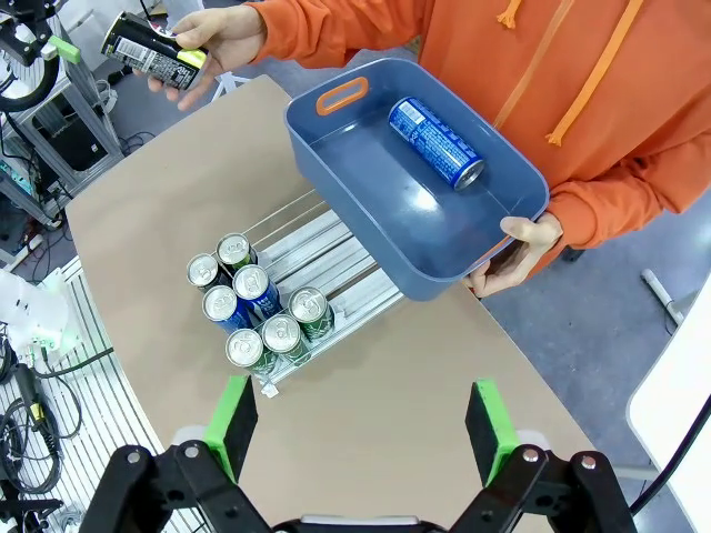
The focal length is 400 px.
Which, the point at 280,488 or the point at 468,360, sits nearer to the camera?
the point at 280,488

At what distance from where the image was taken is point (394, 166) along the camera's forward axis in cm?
51.2

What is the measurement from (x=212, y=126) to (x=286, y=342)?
0.583m

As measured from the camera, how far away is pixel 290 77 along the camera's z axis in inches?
80.16

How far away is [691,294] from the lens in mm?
1411

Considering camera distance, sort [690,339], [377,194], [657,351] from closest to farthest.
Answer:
[377,194], [690,339], [657,351]

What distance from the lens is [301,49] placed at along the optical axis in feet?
1.550

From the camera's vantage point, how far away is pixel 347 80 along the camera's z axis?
0.466 meters

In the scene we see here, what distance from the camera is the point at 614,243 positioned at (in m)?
1.686

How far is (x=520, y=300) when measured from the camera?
1.615 m

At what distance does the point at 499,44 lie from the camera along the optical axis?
42.5 cm

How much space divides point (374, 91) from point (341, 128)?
0.227 feet

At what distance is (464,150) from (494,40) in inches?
6.20

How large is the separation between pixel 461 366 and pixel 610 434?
1321mm

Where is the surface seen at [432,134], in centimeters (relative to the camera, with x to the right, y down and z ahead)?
(9.5, -17.2, 46.3)

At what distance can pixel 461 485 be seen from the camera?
56.5 centimetres

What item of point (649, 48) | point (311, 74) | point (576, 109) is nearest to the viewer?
point (649, 48)

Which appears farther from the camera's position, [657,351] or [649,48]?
[657,351]

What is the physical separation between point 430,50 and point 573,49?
0.237 meters

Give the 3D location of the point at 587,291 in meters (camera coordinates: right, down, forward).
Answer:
(1.059, 0.073, 1.615)

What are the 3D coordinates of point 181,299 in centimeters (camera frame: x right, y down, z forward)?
(-32.0, 4.4, 68.9)

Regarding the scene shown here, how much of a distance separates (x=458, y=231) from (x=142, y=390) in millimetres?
591

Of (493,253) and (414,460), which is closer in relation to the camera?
(493,253)
